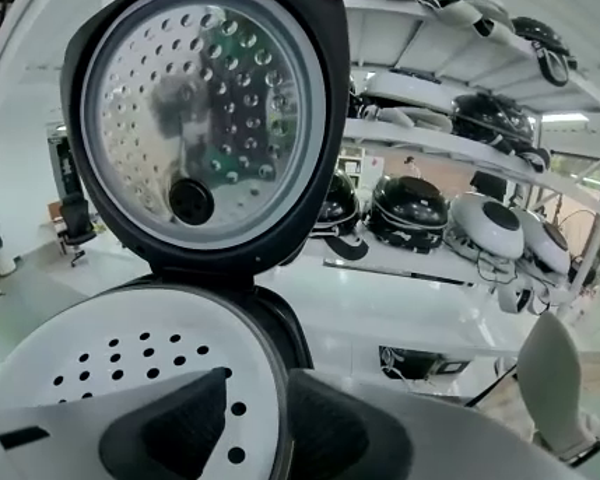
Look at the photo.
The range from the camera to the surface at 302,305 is 42.2 in.
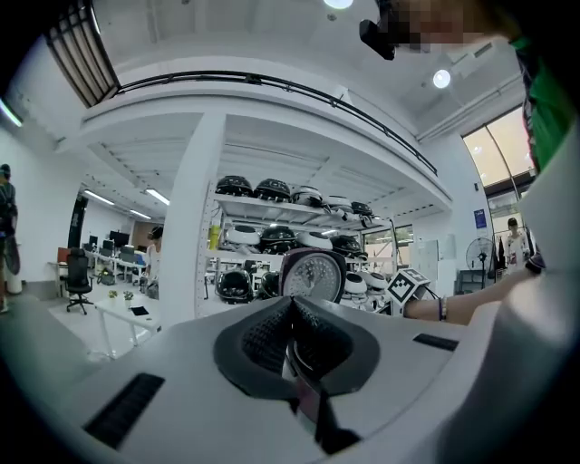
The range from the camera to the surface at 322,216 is 53.6 in.
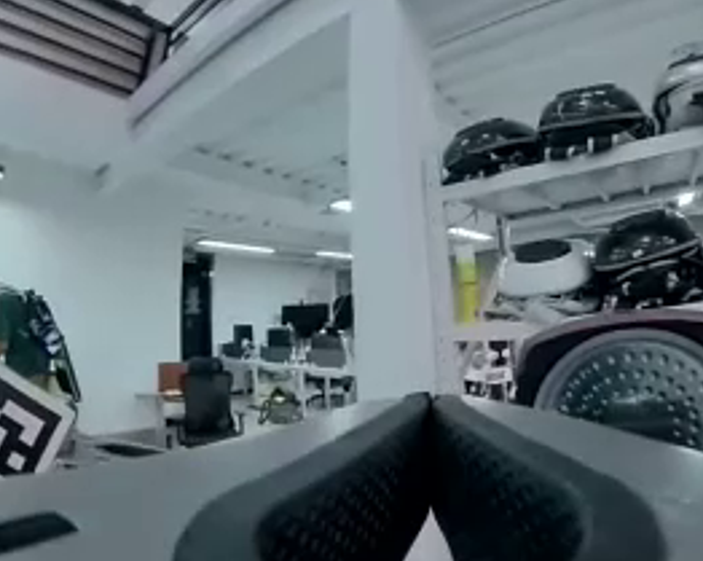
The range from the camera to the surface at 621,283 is 34.5 in.
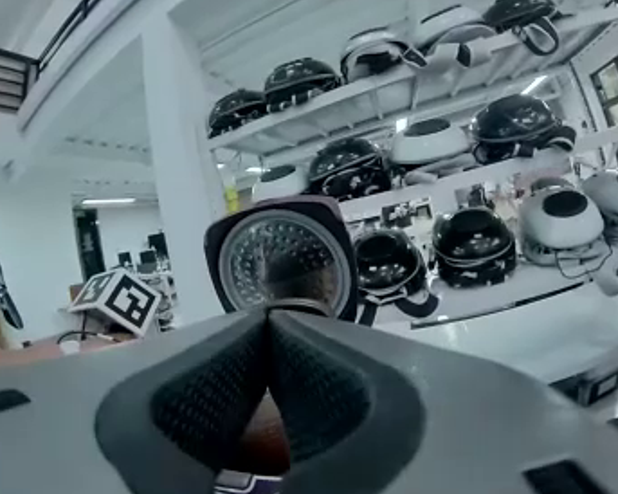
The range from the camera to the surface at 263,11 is 57.3 in.
